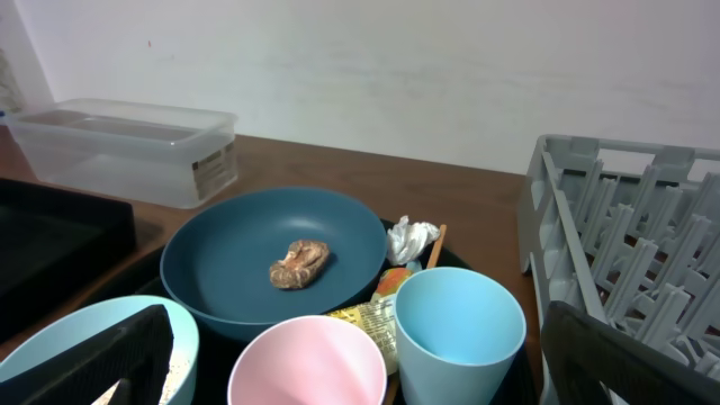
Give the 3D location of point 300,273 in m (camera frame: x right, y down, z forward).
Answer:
(-0.051, 0.067, 0.336)

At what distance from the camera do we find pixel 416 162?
62.5 centimetres

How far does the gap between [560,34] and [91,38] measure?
0.893m

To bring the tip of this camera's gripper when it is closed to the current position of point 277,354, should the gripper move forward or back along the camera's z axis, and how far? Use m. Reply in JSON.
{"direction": "forward", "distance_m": 0.114}

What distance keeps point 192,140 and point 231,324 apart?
26.9 centimetres

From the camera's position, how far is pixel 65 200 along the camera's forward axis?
44.5 cm

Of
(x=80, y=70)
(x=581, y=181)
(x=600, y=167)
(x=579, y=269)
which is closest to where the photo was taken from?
(x=579, y=269)

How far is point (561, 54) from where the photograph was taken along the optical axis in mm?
489

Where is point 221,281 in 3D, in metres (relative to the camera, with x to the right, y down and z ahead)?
(-0.130, 0.078, 0.350)

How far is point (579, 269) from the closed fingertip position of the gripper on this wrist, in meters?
0.194

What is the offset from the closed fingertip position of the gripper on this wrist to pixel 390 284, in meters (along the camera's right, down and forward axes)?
(0.027, 0.031, 0.193)

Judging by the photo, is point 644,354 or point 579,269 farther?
point 579,269

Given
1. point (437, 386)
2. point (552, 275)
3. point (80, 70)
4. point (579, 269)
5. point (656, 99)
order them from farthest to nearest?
1. point (80, 70)
2. point (656, 99)
3. point (552, 275)
4. point (579, 269)
5. point (437, 386)

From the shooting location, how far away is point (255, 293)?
13.38 inches

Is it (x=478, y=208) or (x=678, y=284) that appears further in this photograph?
(x=478, y=208)

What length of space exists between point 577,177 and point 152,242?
1.681 ft

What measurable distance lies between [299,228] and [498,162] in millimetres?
351

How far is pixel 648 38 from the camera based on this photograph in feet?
1.479

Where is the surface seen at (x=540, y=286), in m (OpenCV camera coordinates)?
(0.152, 0.071, 0.300)

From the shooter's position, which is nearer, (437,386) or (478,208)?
(437,386)

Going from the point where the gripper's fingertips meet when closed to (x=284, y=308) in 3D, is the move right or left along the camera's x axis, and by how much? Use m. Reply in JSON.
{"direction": "left", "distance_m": 0.064}

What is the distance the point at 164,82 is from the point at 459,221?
66.0cm

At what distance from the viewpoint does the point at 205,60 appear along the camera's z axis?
0.693m

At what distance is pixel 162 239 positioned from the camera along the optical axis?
424mm

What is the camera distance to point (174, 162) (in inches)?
17.29

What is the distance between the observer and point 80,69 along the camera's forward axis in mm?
822

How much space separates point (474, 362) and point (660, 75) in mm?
466
